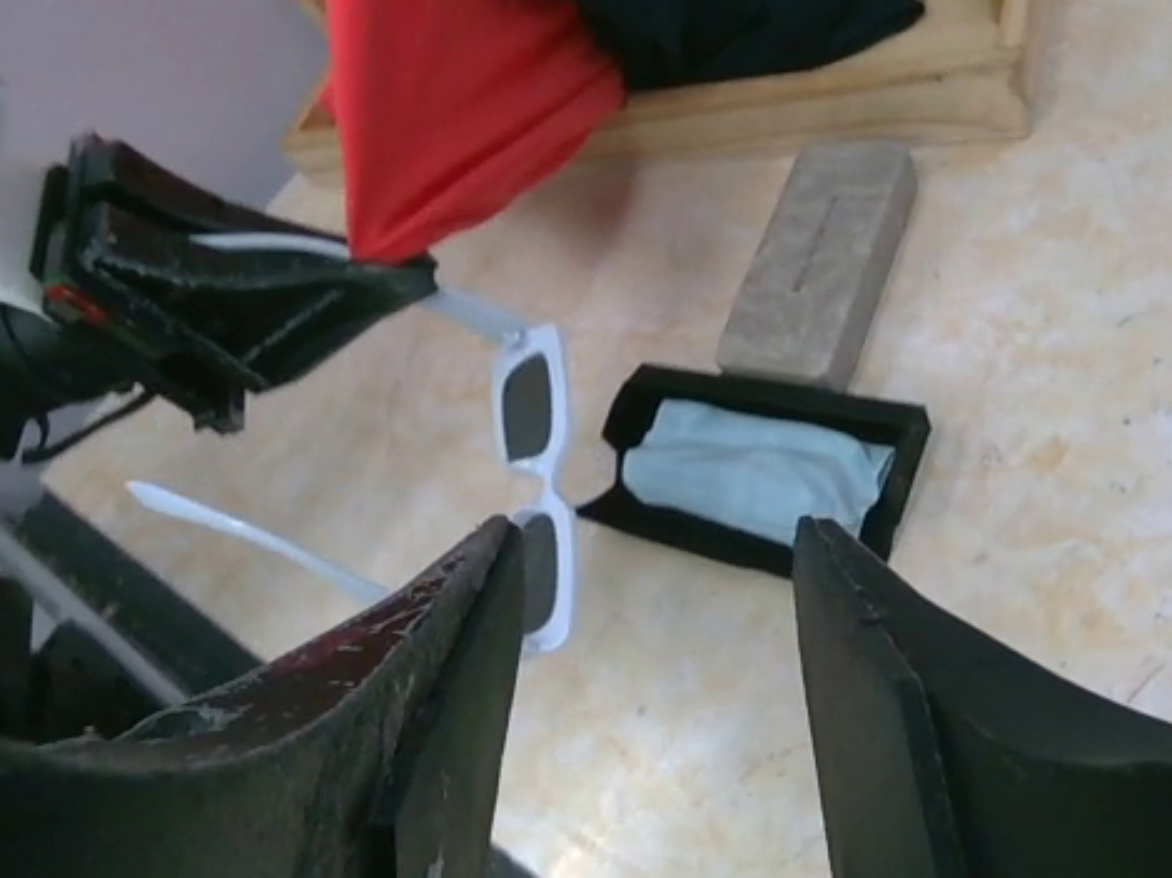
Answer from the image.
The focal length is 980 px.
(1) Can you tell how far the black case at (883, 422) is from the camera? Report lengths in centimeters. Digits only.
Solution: 45.9
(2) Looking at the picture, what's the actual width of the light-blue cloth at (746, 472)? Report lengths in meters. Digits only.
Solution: 0.059
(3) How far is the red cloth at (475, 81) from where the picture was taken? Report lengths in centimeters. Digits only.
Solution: 45.0
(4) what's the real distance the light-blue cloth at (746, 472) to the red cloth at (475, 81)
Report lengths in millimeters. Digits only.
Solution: 228
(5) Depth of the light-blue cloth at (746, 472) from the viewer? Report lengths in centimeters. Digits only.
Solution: 49.2
